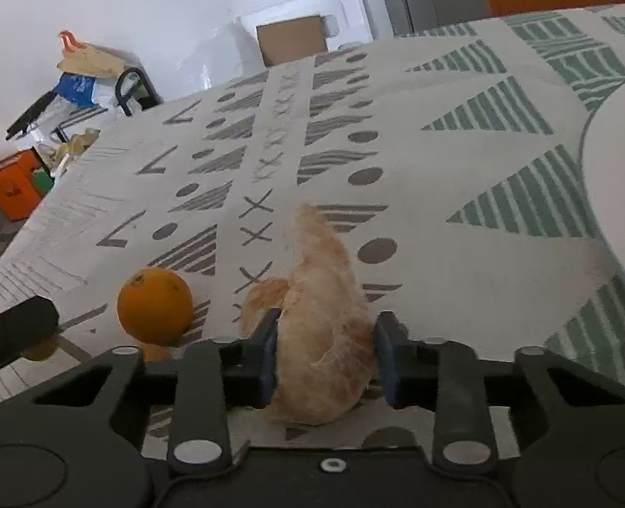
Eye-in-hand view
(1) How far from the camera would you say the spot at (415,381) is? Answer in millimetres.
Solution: 91 millimetres
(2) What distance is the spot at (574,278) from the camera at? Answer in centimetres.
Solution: 16.3 centimetres
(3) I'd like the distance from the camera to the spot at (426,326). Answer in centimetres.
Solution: 17.7 centimetres
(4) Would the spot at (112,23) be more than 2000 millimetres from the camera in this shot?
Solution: no
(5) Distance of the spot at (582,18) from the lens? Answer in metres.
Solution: 0.309 metres
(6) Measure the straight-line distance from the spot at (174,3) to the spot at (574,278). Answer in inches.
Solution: 68.4 inches
